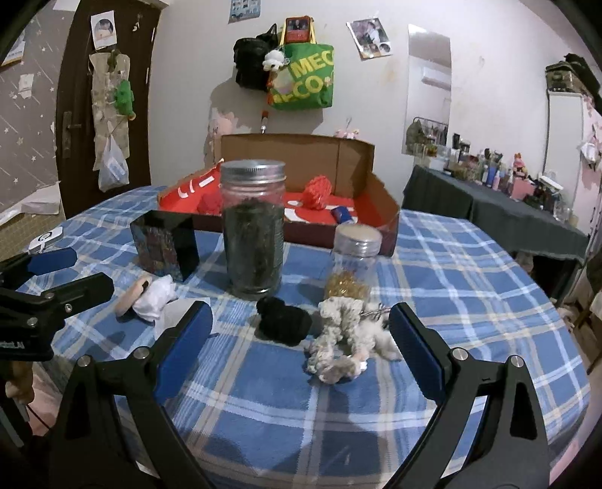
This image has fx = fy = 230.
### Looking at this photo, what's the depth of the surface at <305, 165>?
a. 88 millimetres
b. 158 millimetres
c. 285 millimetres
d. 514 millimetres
d.

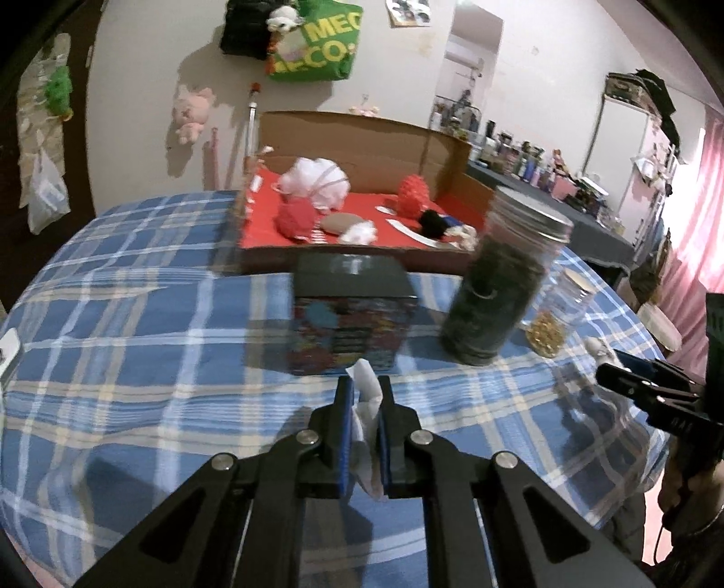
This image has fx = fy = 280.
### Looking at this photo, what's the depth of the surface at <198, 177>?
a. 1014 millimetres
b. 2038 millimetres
a.

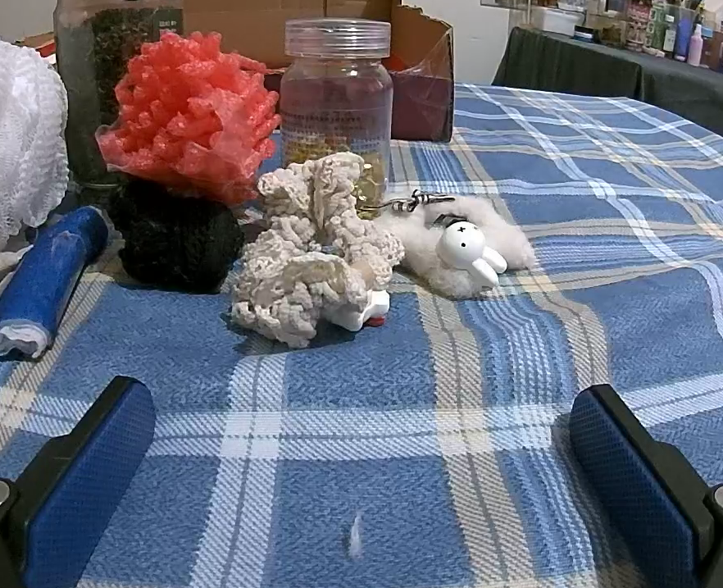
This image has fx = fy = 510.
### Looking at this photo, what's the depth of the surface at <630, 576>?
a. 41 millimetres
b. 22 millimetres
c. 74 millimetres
c.

